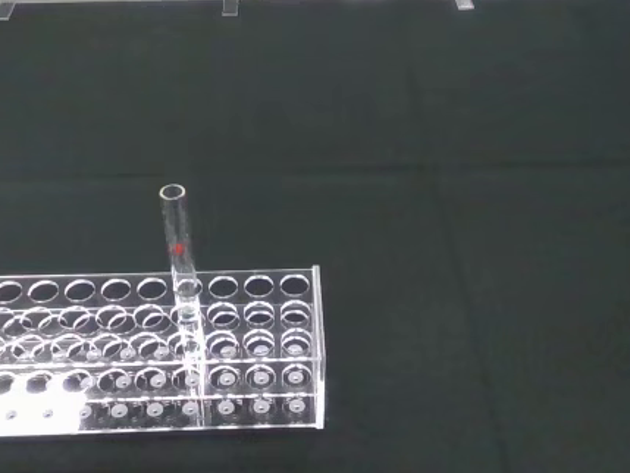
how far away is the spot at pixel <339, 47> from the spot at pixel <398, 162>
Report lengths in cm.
Best guess: 20.8 cm.
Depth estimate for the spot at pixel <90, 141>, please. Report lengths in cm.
The spot at pixel <90, 141> sits about 83.2 cm away.
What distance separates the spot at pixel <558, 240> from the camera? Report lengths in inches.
Depth: 29.2 in.
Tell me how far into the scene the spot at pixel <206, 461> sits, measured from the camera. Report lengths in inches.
Close to 22.8 in.
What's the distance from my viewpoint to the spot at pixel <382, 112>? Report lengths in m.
The spot at pixel <382, 112> sits about 0.874 m away.
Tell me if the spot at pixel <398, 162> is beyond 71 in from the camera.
nope
